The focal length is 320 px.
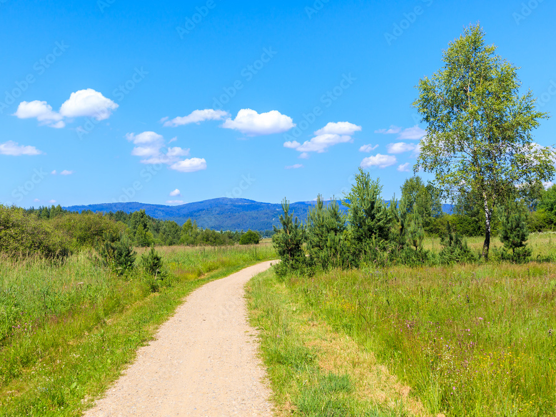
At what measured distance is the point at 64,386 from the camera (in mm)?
5280

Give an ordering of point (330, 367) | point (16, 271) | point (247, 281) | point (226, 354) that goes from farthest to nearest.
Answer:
point (247, 281) → point (16, 271) → point (226, 354) → point (330, 367)

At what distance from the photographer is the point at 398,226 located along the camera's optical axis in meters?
15.5

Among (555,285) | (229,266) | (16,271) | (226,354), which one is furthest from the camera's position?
(229,266)

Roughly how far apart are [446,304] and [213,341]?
5325 mm

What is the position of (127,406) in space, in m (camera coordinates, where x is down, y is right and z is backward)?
(2.90, -2.21, -4.64)

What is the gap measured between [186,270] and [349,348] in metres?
15.3

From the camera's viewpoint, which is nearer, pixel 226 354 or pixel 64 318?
pixel 226 354

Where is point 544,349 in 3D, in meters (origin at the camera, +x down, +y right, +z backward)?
(2.05, 3.88, -4.64)

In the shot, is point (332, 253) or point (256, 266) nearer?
point (332, 253)

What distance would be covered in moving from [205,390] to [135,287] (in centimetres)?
951

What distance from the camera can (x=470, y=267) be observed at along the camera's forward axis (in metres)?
12.6

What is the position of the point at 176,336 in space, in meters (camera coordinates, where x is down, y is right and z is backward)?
(3.28, -2.60, -8.09)

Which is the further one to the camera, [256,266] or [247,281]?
[256,266]

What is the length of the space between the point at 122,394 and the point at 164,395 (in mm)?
707

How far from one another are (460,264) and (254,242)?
39.3 metres

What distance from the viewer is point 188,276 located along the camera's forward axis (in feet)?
61.2

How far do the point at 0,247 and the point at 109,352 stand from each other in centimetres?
1668

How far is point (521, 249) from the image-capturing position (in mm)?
16123

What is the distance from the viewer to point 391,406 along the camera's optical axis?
13.7ft

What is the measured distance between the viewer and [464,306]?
6.50m

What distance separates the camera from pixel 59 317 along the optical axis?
8.40 metres

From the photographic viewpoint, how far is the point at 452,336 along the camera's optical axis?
205 inches
